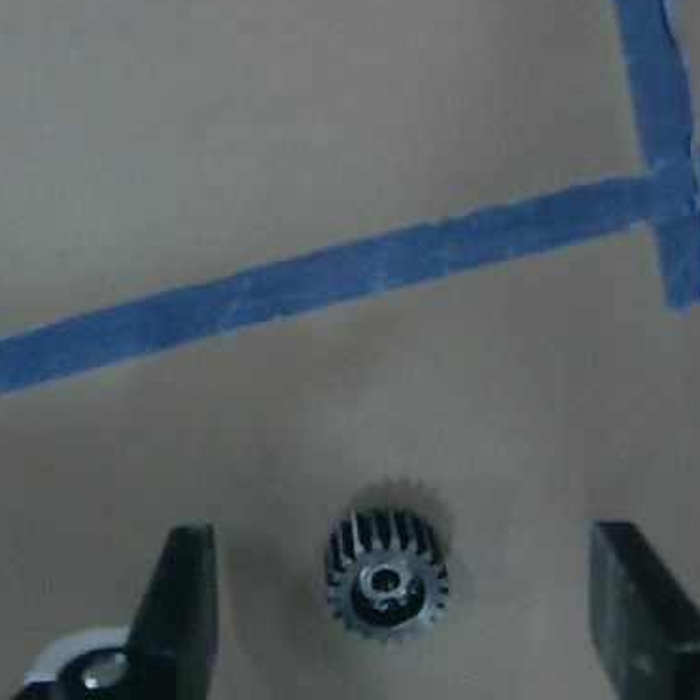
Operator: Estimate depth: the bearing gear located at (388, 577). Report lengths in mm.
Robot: Seen from the camera, the bearing gear located at (388, 577) lies at a depth of 162 mm.
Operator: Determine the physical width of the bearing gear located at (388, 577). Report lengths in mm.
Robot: The true width of the bearing gear located at (388, 577) is 21 mm.
